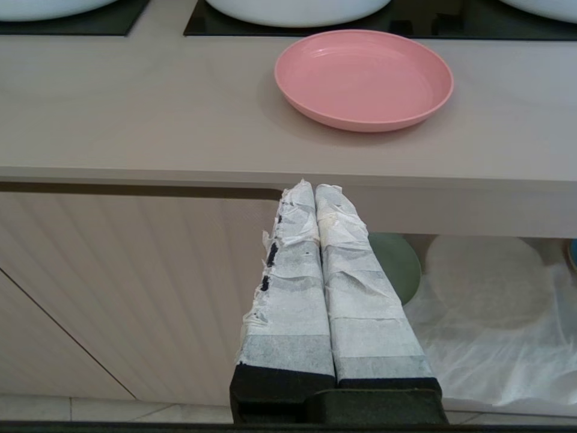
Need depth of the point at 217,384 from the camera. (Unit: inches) Its depth is about 33.4 in.
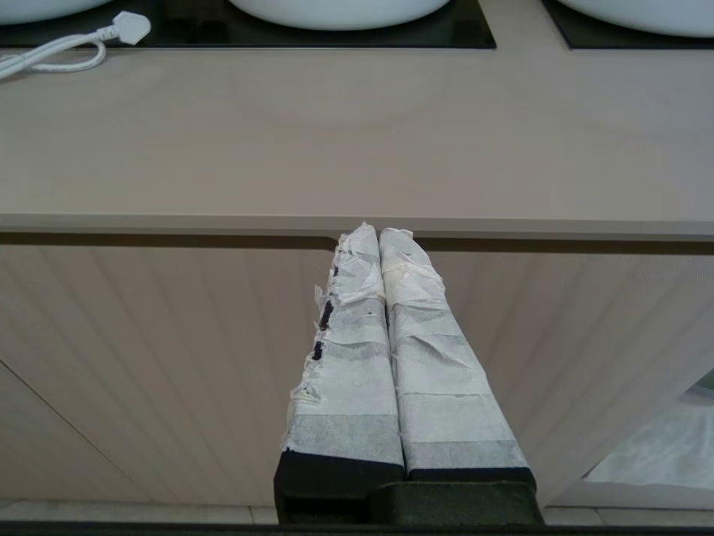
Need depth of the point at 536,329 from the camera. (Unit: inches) Its depth is about 18.7 in.
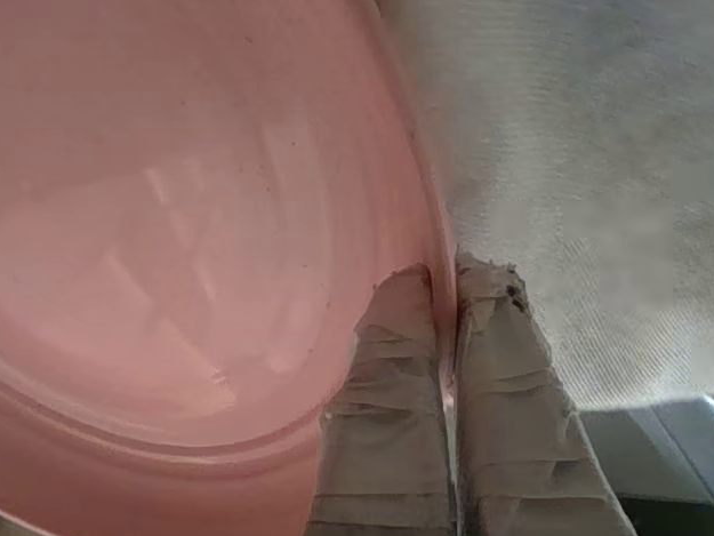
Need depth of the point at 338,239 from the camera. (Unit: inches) Its depth is about 5.8 in.
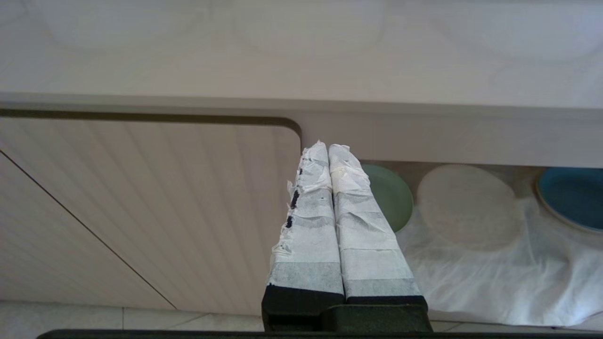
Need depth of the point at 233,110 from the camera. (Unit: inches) Its depth is about 13.0 in.
